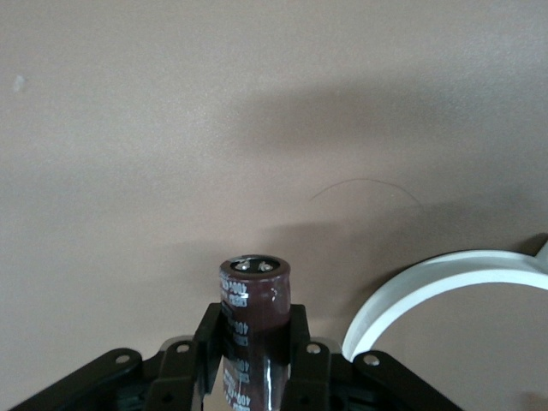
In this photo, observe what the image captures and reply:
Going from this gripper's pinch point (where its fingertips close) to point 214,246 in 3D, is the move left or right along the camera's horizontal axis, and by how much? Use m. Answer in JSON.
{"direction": "left", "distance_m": 0.027}

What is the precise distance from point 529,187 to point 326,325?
142 mm

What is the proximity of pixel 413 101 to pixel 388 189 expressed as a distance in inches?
1.92

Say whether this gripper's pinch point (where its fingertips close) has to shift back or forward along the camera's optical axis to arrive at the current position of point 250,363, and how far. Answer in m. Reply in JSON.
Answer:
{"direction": "back", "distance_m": 0.034}

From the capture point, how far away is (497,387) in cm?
21.5

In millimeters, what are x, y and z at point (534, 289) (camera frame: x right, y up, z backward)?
(155, -48, -198)

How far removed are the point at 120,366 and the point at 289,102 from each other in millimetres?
143

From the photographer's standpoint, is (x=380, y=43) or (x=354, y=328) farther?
(x=354, y=328)

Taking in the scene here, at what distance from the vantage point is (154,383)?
0.092 metres

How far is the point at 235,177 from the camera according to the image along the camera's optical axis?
19.1cm

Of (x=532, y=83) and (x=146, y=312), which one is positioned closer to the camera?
(x=532, y=83)

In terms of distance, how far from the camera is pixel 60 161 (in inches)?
7.63

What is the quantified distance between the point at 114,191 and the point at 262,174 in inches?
3.52

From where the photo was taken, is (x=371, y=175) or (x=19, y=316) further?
(x=19, y=316)

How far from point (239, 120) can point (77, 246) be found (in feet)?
0.424

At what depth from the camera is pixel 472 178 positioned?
18.3cm

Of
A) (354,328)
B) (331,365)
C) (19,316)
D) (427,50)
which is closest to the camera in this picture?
(331,365)

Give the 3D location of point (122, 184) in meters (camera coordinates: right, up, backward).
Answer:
(-0.091, 0.015, -0.195)

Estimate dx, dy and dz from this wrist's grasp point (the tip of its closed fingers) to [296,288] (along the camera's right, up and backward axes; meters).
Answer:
(0.023, 0.013, -0.042)

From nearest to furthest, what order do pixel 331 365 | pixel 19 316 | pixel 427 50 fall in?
pixel 331 365
pixel 427 50
pixel 19 316

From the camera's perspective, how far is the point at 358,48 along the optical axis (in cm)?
17.0

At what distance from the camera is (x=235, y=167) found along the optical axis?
0.189 m

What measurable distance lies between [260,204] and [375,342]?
116mm

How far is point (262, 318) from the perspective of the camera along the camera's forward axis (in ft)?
0.421

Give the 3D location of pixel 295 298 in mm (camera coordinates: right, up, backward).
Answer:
(12, -56, -208)

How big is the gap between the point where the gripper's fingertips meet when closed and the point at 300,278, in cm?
5.1

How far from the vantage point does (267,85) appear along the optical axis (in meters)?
0.177
